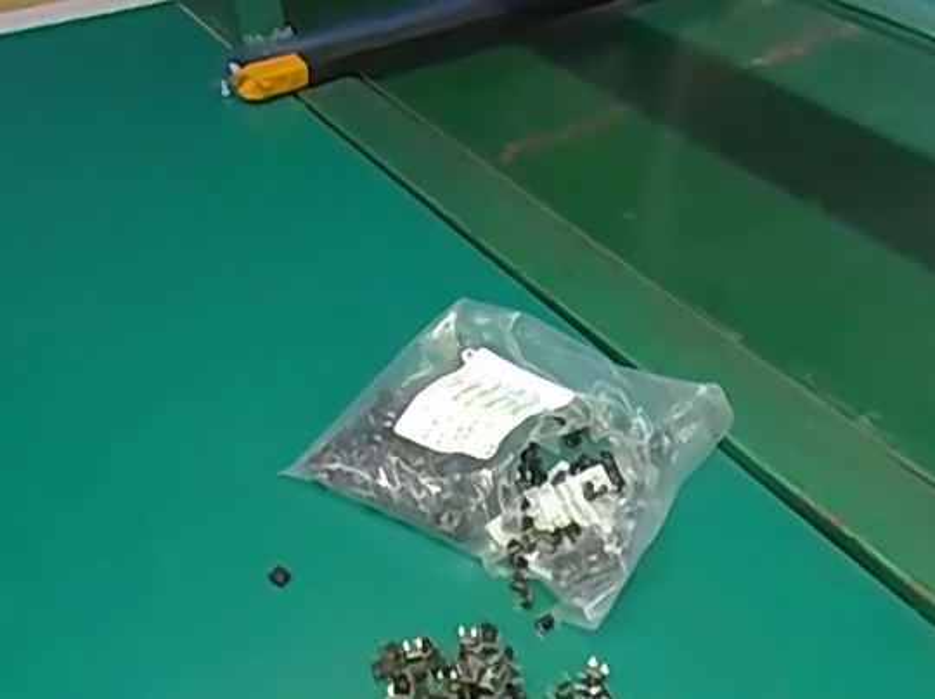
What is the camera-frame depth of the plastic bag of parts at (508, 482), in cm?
40.4
